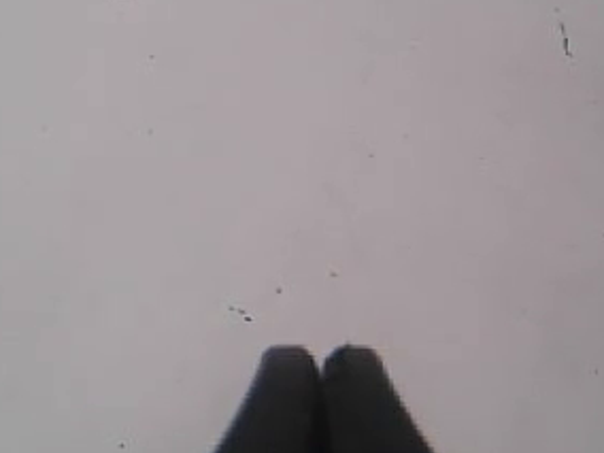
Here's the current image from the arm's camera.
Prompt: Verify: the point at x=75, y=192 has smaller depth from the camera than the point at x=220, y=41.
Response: yes

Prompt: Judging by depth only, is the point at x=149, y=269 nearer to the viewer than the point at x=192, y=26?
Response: yes

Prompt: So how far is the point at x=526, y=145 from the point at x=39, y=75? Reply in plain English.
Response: distance from the point at x=526, y=145 to the point at x=39, y=75 is roughly 19.9 cm

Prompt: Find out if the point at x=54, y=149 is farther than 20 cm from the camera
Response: yes

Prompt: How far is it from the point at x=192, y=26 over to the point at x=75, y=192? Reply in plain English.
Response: A straight line from the point at x=192, y=26 to the point at x=75, y=192 would be 12.3 cm long.

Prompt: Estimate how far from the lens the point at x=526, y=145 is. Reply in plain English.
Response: Looking through the camera, the point at x=526, y=145 is about 41.3 cm away.

